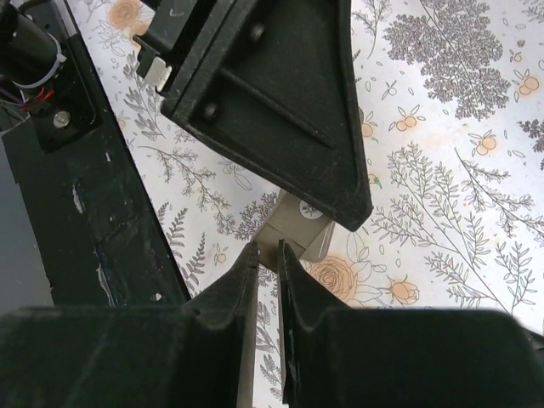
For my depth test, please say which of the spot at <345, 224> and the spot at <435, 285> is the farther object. the spot at <435, 285>
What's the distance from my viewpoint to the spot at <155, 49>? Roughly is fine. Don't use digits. eleven centimetres
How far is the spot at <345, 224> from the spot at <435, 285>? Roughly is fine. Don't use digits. fifteen centimetres
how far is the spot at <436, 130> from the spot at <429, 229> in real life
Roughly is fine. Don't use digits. eight centimetres
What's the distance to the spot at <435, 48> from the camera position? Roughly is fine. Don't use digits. twenty-eight centimetres
